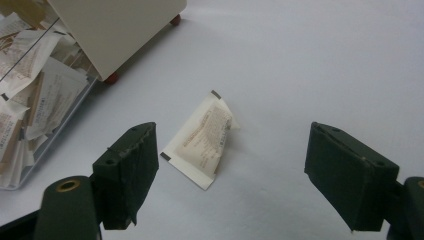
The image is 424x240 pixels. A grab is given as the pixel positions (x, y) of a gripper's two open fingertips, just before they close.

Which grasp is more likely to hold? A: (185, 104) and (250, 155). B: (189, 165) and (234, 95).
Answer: A

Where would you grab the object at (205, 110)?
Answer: [[185, 102], [248, 167]]

